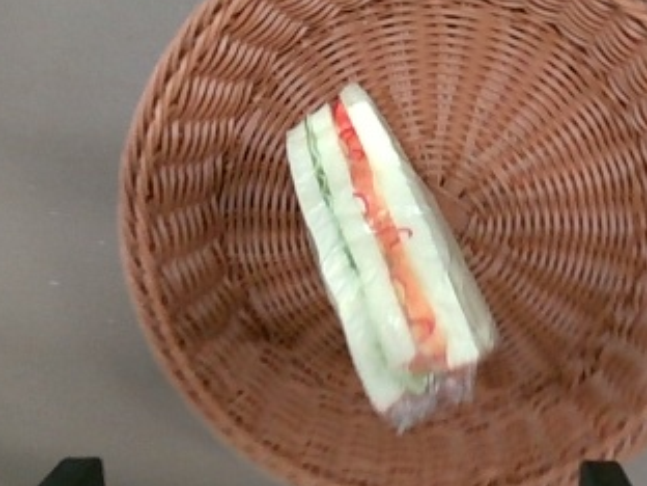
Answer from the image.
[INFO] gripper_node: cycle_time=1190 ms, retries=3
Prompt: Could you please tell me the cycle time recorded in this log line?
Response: The recorded cycle time is 1190 ms.

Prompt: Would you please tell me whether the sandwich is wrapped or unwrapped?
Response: Wrapped in clear plastic

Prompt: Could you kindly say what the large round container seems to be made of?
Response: It seems to be made of woven wicker or a similar wicker-like material.

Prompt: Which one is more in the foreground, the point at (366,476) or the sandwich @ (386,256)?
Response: The sandwich @ (386,256)

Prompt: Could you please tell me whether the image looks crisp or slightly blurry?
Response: Slightly blurry

